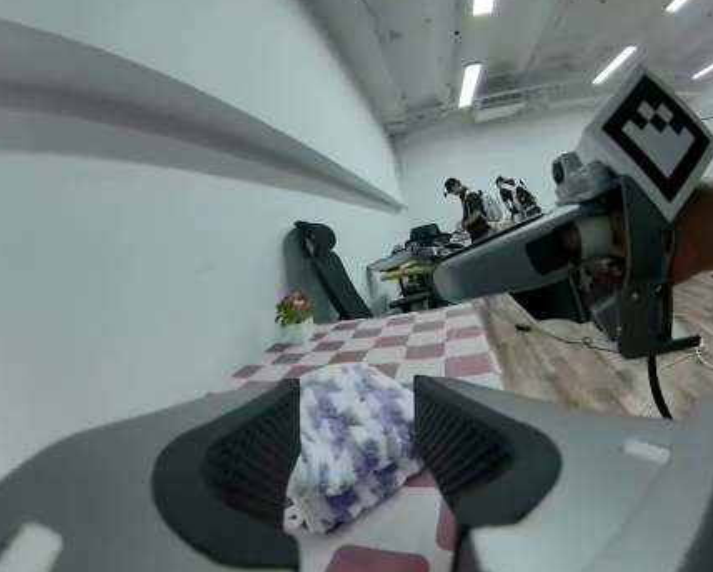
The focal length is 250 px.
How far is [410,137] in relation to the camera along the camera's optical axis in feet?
14.38

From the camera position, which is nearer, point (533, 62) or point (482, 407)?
point (482, 407)

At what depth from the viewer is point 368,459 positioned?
214 mm

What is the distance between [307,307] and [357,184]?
5.036ft

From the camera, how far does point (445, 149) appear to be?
164.95 inches

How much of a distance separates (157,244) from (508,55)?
477.8 cm

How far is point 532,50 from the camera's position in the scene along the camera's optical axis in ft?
7.71

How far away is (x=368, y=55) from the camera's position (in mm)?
2217

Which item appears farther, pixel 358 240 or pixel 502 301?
pixel 502 301

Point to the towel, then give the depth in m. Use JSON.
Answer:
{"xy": [350, 444], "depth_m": 0.220}

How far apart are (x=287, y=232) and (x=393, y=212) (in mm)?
3001

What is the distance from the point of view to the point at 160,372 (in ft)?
1.54

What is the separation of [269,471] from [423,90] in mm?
4694

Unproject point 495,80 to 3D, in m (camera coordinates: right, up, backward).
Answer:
(2.456, 3.479, -3.163)

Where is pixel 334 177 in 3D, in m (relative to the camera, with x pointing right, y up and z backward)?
(-0.156, 0.746, -1.620)

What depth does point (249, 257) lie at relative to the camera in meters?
0.81

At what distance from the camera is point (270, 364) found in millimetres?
637
